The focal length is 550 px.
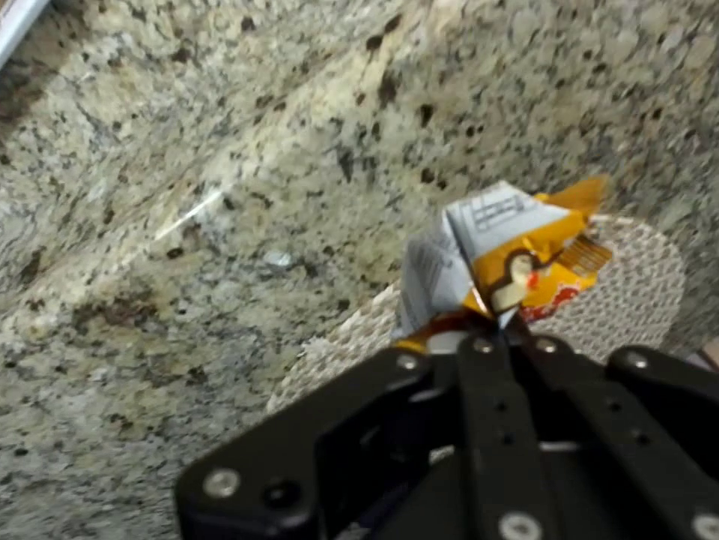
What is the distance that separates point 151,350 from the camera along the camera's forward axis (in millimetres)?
289

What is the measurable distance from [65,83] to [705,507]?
33.2 centimetres

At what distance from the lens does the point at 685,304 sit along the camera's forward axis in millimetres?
477

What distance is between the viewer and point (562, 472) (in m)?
0.089

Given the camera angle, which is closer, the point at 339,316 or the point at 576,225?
the point at 576,225

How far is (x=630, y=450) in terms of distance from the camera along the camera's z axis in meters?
0.084

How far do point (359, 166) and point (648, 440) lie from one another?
19.2cm

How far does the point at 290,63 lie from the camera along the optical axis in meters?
0.282

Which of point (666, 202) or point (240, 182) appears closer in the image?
point (240, 182)

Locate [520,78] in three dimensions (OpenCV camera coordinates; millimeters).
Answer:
(75, -90, 254)

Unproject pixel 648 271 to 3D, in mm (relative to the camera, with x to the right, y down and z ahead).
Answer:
(218, 1, 404)

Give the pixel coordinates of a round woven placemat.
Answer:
(642, 274)

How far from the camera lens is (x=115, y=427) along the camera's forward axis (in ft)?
1.045

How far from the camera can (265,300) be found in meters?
0.292

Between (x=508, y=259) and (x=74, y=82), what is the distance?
26.9 cm

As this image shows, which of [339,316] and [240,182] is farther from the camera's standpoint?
[339,316]

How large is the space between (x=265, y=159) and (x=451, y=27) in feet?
0.314

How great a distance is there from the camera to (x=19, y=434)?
0.970 ft
